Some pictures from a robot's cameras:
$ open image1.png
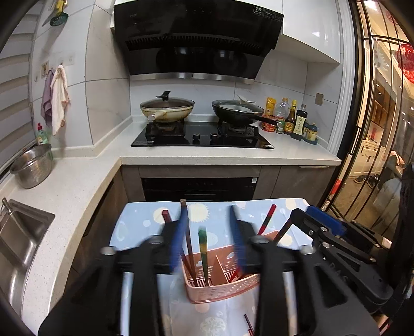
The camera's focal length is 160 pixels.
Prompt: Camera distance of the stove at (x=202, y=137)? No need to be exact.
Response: 87 cm

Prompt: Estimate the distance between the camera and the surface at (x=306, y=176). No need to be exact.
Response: 84 cm

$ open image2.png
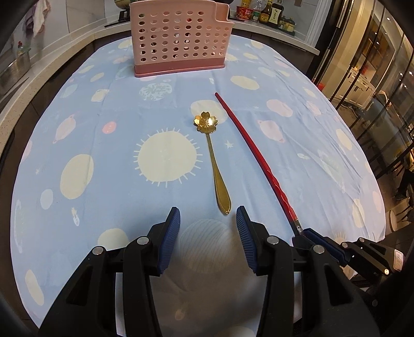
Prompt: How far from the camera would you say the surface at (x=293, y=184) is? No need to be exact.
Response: 16 cm

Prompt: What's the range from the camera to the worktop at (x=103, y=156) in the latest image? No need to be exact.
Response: 15 cm

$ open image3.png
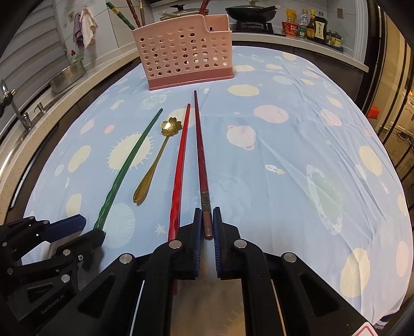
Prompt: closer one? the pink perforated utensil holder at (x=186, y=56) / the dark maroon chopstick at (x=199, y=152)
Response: the dark maroon chopstick

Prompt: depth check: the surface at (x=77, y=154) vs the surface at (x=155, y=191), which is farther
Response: the surface at (x=77, y=154)

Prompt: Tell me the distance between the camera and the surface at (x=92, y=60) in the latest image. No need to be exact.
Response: 63 cm

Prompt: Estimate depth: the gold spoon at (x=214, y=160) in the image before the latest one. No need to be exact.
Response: 16 cm

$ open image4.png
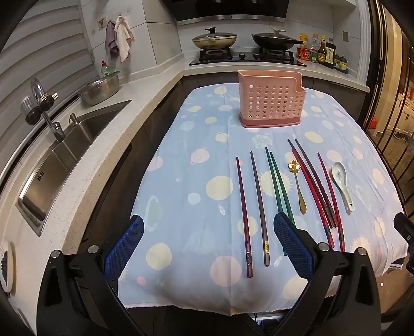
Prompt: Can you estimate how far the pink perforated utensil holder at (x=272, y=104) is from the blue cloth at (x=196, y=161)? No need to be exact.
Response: 24 cm

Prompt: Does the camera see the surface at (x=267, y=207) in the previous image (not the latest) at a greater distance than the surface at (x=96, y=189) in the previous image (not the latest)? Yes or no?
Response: no

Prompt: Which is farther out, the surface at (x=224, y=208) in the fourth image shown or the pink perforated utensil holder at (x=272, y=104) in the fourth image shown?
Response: the pink perforated utensil holder at (x=272, y=104) in the fourth image shown

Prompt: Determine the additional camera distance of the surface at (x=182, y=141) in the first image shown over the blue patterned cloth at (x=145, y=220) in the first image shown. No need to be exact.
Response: 38 cm

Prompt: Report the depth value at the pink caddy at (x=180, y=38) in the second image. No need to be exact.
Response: 20 cm

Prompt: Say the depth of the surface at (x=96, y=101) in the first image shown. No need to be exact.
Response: 58 cm

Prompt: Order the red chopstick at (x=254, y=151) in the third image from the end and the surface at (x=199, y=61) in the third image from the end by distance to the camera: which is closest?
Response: the red chopstick at (x=254, y=151) in the third image from the end

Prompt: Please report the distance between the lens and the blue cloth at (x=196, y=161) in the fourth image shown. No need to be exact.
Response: 35 cm

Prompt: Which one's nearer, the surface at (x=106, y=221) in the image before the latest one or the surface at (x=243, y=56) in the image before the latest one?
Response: the surface at (x=106, y=221) in the image before the latest one

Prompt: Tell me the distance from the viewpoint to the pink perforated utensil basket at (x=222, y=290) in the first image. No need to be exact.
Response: 20 cm

